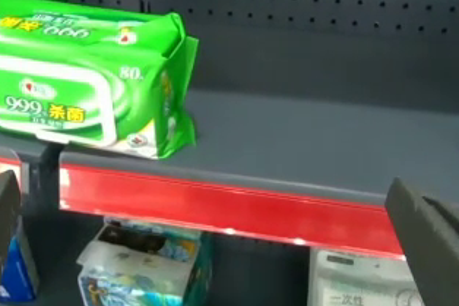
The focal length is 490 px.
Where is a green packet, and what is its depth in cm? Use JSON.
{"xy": [72, 72], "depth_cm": 34.5}
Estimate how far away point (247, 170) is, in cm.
38.5
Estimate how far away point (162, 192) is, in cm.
38.8
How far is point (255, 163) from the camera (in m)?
0.393
